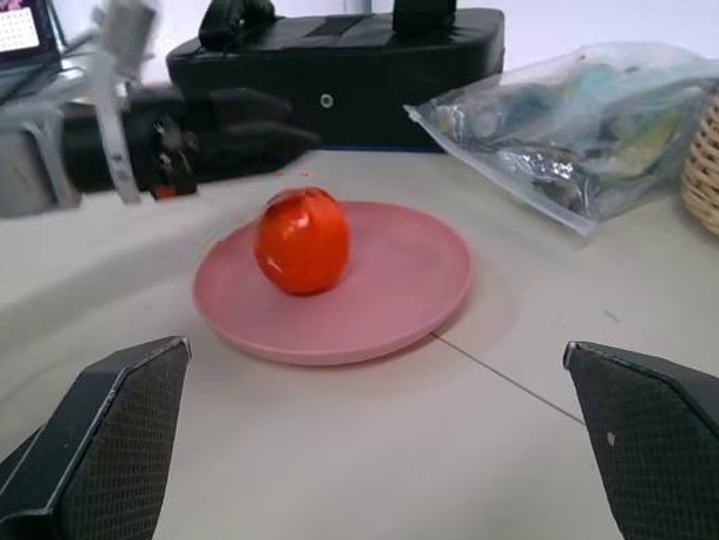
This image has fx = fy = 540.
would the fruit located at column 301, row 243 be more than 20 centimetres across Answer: no
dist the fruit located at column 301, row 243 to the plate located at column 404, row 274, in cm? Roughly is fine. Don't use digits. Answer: nine centimetres
